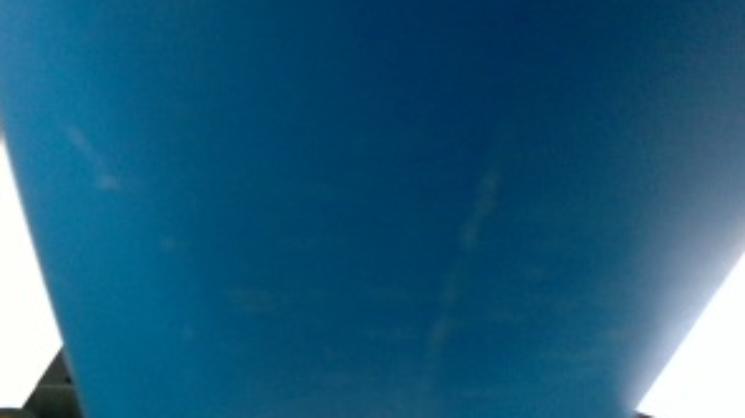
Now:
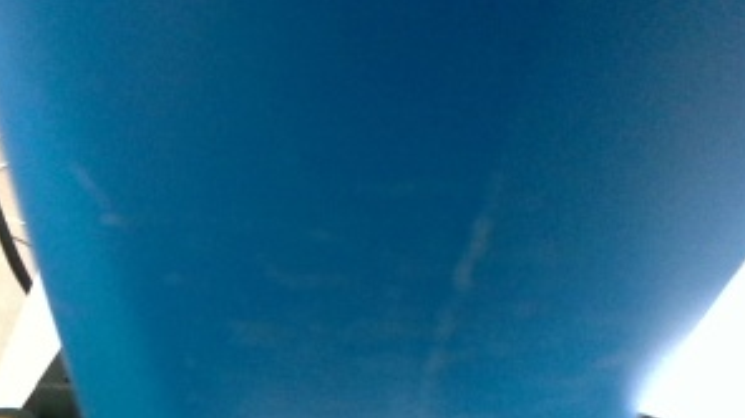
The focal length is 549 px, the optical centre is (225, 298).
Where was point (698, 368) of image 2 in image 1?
hidden
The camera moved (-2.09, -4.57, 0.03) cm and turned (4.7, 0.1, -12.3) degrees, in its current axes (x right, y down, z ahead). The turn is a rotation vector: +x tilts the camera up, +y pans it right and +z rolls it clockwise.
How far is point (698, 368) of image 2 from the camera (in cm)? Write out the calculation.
Match in image 1: hidden, so can't triangulate
Estimated depth ≈ 33.7 cm
